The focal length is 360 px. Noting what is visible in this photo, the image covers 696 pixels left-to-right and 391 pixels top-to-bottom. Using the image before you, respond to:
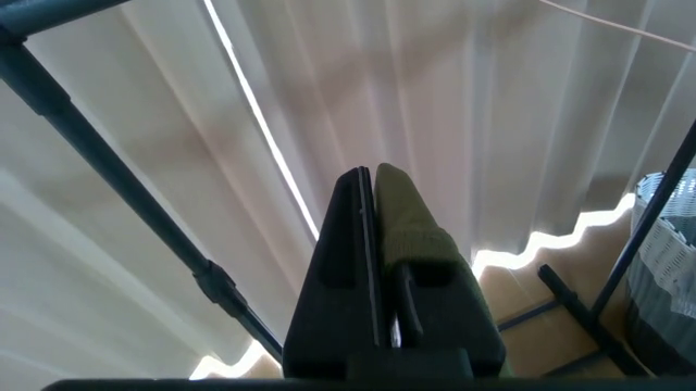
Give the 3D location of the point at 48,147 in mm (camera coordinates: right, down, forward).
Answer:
(-465, -79, 554)

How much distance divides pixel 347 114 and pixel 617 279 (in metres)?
0.71

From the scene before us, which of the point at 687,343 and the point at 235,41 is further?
the point at 687,343

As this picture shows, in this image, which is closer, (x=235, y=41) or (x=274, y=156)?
(x=235, y=41)

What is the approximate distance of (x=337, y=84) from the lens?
60.6 centimetres

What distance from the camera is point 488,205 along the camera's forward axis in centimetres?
95.7

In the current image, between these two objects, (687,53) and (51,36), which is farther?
(687,53)

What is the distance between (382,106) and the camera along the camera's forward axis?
646mm

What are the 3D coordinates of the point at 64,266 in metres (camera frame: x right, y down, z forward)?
(-0.579, 0.146, 0.731)

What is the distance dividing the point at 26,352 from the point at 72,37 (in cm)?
82.6

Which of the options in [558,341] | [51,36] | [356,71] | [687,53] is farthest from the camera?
[558,341]

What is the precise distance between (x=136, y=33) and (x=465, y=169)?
0.67 m

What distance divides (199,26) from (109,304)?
2.308ft

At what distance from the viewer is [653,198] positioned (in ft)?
2.04

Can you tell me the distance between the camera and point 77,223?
2.146ft

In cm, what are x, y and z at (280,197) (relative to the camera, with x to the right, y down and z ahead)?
(-12.7, 0.1, 71.6)

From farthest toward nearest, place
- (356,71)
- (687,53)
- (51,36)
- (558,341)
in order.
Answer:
(558,341), (687,53), (356,71), (51,36)

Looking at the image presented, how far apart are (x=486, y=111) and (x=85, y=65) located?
705 mm

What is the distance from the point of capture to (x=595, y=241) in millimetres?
1102

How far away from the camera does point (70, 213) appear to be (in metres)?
0.64

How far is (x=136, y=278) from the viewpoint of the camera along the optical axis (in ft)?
2.57

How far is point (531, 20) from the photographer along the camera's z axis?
620 millimetres

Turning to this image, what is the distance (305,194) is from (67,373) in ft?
2.79
